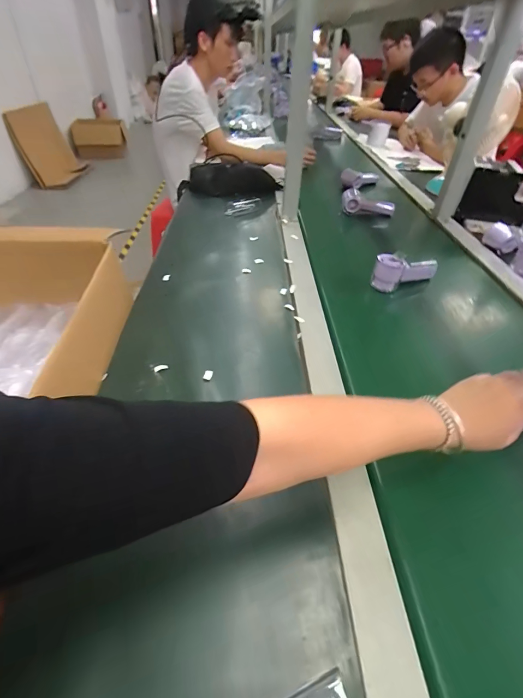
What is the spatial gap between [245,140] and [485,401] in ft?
6.463

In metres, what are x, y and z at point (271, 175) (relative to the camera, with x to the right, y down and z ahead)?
(0.034, -0.608, 1.210)

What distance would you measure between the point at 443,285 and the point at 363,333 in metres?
0.623

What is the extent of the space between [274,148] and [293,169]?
54.8 centimetres

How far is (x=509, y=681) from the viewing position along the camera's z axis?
15.54 inches

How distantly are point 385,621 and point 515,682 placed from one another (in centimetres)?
25.0

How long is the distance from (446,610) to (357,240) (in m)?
0.945

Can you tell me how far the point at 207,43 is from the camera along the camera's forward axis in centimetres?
124.6

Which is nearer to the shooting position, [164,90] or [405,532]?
[405,532]

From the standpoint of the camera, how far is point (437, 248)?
3.673 ft

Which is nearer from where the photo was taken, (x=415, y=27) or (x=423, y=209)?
(x=423, y=209)

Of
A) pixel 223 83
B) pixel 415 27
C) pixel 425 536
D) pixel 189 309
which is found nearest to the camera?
pixel 425 536

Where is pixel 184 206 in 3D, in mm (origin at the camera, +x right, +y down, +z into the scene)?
(-238, -442, 1071)

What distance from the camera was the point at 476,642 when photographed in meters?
0.431

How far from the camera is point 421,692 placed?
0.266 meters

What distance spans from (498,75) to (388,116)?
1589mm

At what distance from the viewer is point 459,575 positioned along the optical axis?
479 mm

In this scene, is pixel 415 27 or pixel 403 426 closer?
pixel 403 426

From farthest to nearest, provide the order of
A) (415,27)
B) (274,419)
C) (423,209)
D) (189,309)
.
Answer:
(415,27), (423,209), (189,309), (274,419)

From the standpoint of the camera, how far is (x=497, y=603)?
0.445m

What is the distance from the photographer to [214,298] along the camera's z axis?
2.309 ft

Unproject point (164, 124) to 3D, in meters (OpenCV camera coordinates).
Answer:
(-0.381, -0.879, 1.349)

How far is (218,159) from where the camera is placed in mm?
1189
